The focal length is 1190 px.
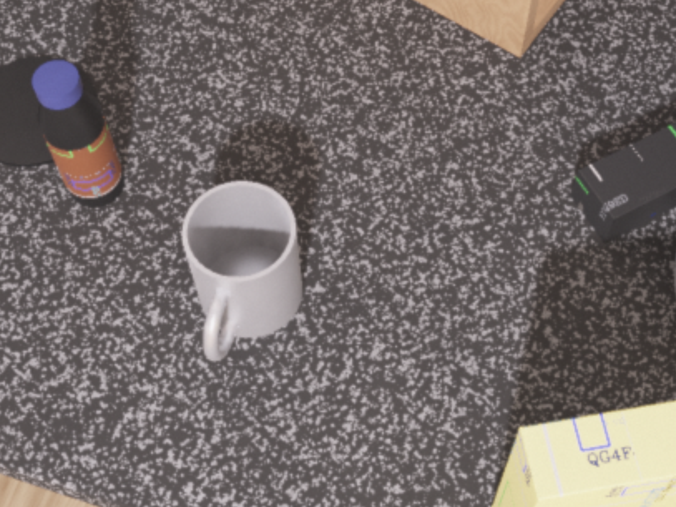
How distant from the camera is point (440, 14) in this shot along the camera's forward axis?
0.958 m

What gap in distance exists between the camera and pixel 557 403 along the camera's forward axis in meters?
0.805

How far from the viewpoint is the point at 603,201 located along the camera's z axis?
0.831m

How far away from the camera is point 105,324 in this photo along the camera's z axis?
83.9 centimetres

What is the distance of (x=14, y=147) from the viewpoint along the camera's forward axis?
2.964 ft

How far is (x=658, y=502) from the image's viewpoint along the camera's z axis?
0.647 metres

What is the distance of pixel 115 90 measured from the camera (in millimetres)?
930

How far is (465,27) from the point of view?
951 millimetres
